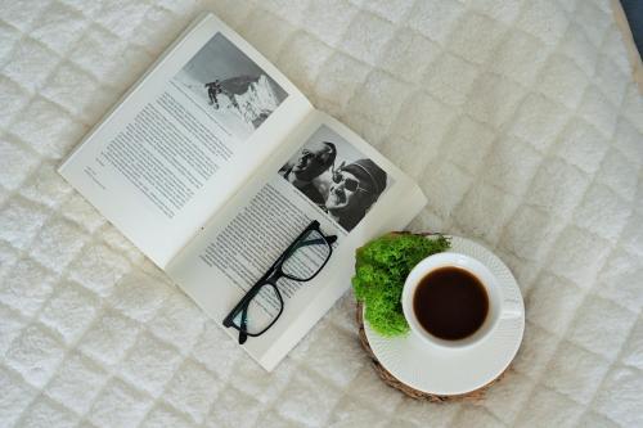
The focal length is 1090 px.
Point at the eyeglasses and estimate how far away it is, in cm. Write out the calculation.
Location: (266, 287)
Edge pixels: (237, 329), (323, 234)
Size in pixels = sqrt((323 - 237)^2 + (329 - 234)^2) = 128 px
Actual size: about 12.6 cm
Distance from the camera = focal length * actual size / size in pixels = 1090 * 12.6 / 128 = 107.3 cm
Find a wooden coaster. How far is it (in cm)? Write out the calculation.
Location: (407, 387)
Edge pixels: (360, 341), (477, 400)
Size in pixels = sqrt((477 - 360)^2 + (400 - 341)^2) = 131 px
Actual size: about 12.7 cm
Distance from the camera = focal length * actual size / size in pixels = 1090 * 12.7 / 131 = 105.7 cm
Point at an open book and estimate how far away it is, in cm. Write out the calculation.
Location: (237, 181)
Edge pixels: (121, 102), (353, 261)
Size in pixels = sqrt((353 - 121)^2 + (261 - 102)^2) = 281 px
Actual size: about 28.4 cm
Distance from the camera = focal length * actual size / size in pixels = 1090 * 28.4 / 281 = 110.2 cm
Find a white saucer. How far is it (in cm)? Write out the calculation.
Location: (457, 361)
Edge pixels: (405, 383), (520, 291)
Size in pixels = sqrt((520 - 405)^2 + (383 - 291)^2) = 147 px
Actual size: about 13.8 cm
Distance from the camera = focal length * actual size / size in pixels = 1090 * 13.8 / 147 = 102.3 cm
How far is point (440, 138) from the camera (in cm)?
112.4
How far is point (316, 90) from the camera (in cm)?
114.7
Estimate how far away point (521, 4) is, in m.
1.141
